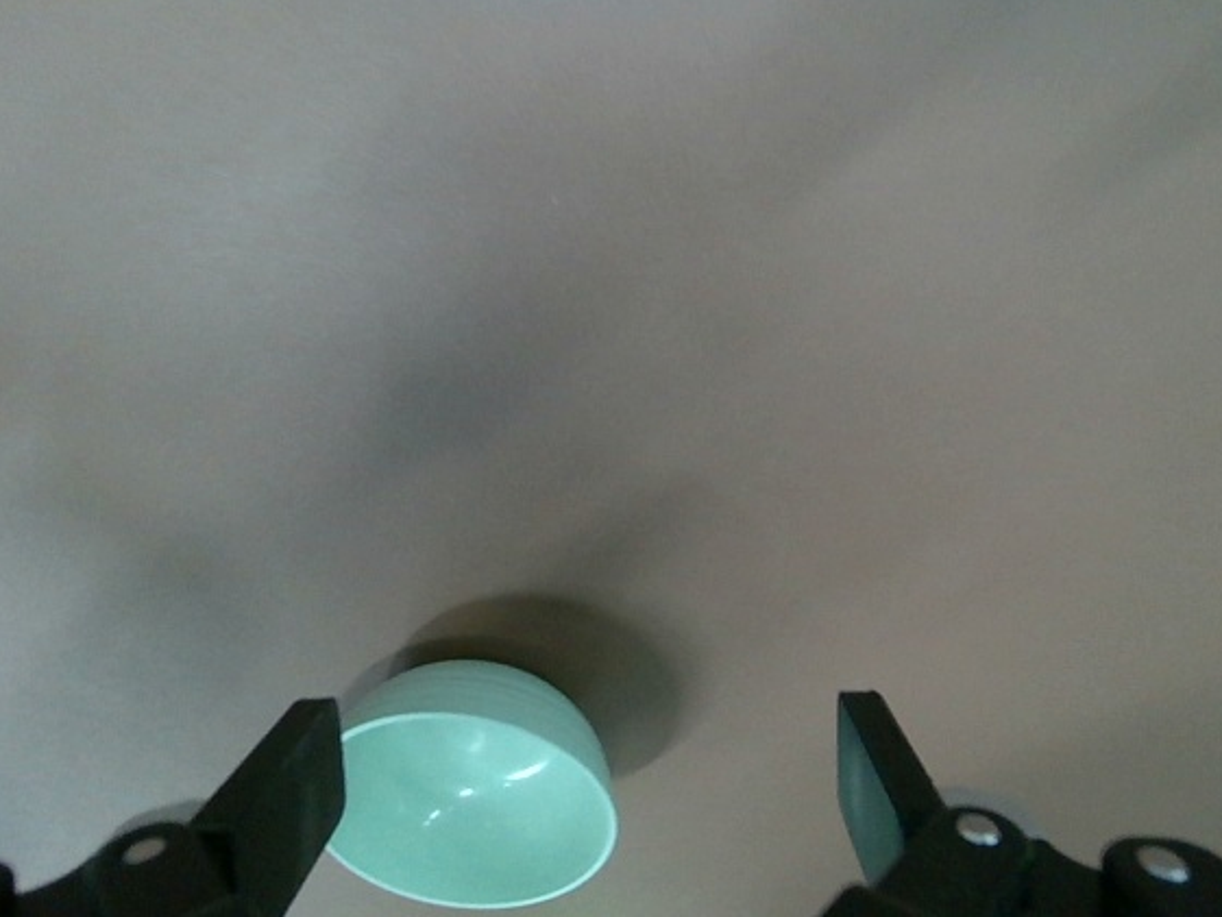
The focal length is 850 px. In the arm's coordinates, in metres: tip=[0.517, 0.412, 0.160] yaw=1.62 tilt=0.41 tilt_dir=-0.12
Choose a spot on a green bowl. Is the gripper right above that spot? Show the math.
Green bowl: pixel (478, 780)
Going straight down, the gripper lands at: (646, 339)
Offset right in the image ≈ -0.081 m
Offset up in the image ≈ -0.219 m
Image right, in the arm's axes = (cos(yaw), sin(yaw)) = (cos(1.62), sin(1.62)) = (-0.049, 0.999)
Image up, in the arm's axes = (-sin(yaw), cos(yaw)) = (-0.999, -0.049)
Move = offset right · image right + offset up · image up = -0.081 · (-0.049, 0.999) + (-0.219) · (-0.999, -0.049) = (0.223, -0.070) m
New position = tip + move = (0.517, 0.412) + (0.223, -0.070) = (0.740, 0.342) m
Length of the move = √(0.223² + (-0.070)²) = 0.234 m
Lined up (within 0.02 m)? 0.234 ≥ 0.02, so no
